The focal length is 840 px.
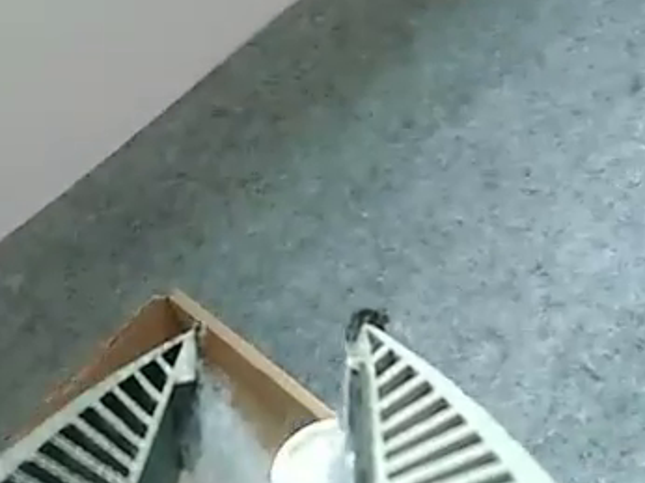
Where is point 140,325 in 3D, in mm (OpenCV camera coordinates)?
(-79, 37, 360)

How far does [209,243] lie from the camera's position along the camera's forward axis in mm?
433

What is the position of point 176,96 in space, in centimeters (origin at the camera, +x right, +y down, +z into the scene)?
(-9.1, -9.1, 51.6)

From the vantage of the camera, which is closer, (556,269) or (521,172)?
(556,269)

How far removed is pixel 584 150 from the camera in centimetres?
41.0

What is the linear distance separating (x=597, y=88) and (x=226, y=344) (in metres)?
0.226

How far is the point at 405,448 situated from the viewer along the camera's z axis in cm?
10.4

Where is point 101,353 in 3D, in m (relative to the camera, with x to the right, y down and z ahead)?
(-0.095, 0.048, 0.355)

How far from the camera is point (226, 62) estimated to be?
527 mm

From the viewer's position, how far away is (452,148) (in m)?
0.432

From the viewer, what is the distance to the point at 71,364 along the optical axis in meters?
0.406

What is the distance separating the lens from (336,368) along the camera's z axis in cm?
37.0

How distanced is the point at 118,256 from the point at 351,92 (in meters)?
0.159

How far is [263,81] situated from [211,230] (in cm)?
11.5

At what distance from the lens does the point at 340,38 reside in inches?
20.15

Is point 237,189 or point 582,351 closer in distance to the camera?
point 582,351

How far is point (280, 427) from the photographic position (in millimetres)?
354

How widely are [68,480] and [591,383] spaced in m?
0.275

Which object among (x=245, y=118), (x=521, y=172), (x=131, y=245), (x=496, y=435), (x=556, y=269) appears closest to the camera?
(x=496, y=435)

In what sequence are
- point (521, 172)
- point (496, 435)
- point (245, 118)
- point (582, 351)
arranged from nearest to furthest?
point (496, 435) → point (582, 351) → point (521, 172) → point (245, 118)

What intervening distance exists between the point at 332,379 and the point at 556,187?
0.136 m

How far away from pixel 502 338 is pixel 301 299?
0.303 feet

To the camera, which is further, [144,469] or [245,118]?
[245,118]
